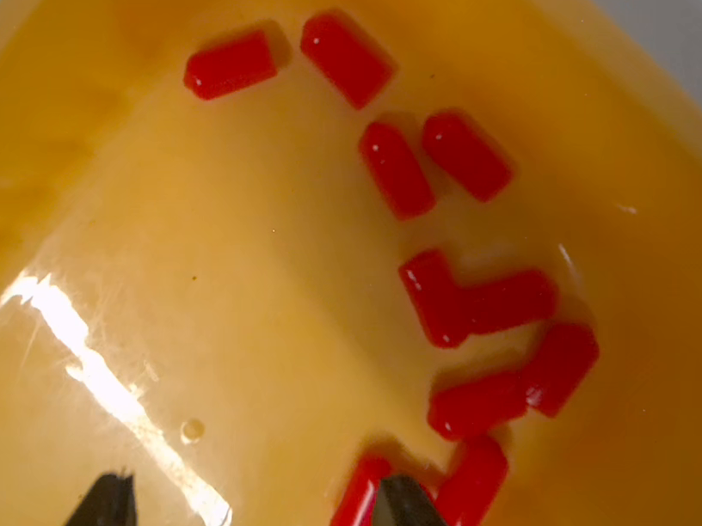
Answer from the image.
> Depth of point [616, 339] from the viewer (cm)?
Approx. 17.0 cm.
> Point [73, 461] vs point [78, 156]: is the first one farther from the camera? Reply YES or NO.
YES.
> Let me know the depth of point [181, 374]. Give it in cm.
Approx. 16.2 cm.
